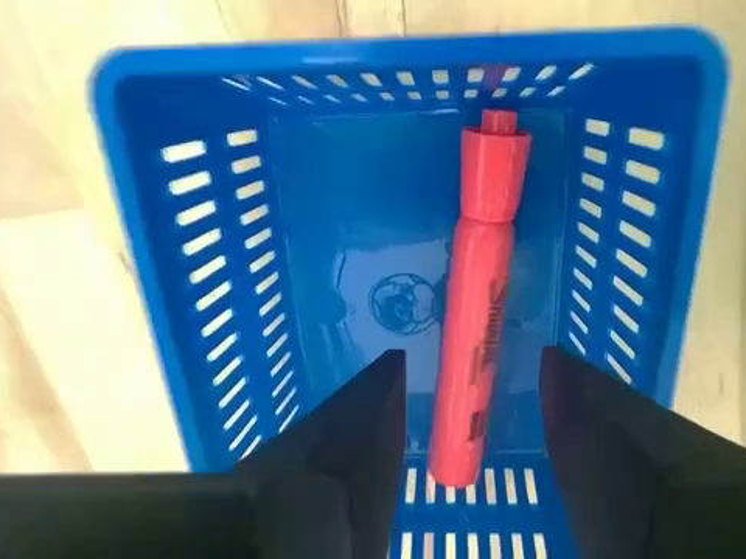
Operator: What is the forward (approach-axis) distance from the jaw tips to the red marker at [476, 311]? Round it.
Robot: 3 cm ahead.
